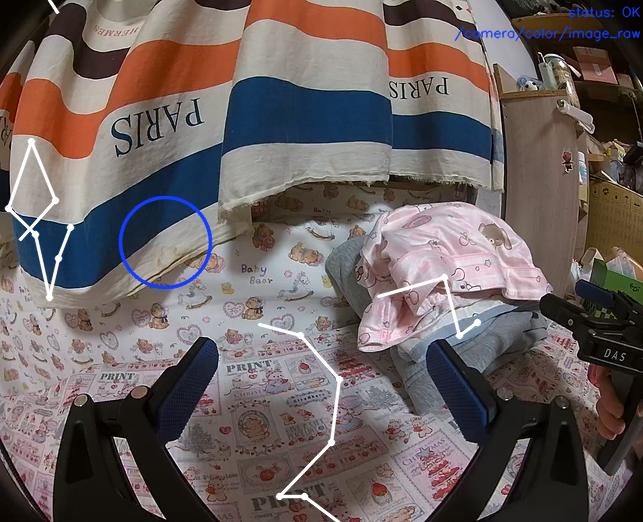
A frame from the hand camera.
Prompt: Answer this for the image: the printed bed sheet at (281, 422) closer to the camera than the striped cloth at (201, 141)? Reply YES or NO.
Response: YES.

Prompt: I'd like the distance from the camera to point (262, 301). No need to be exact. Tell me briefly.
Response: It's roughly 31 cm from the lens.

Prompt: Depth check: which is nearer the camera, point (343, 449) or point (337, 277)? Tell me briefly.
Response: That's point (343, 449).

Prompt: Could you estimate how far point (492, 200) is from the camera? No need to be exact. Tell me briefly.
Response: Close to 49 cm.

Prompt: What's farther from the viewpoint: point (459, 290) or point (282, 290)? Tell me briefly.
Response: That's point (282, 290).

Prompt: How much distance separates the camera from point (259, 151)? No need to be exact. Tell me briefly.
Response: Maybe 18 cm.

